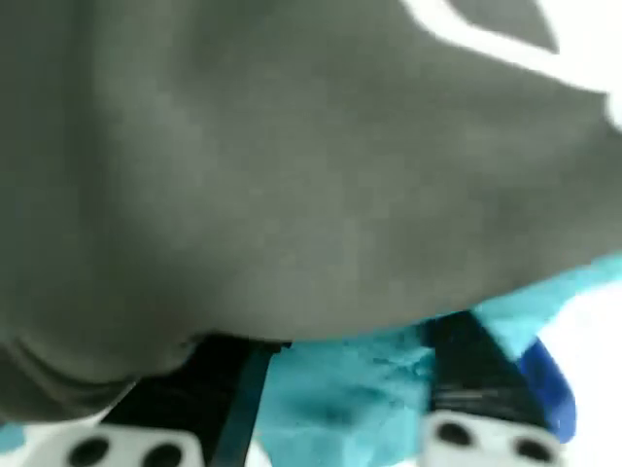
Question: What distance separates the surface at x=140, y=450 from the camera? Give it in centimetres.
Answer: 7.0

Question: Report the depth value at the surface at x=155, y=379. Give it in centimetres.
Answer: 9.1

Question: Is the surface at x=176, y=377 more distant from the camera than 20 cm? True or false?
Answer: false

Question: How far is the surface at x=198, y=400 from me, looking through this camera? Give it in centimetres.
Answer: 8.6

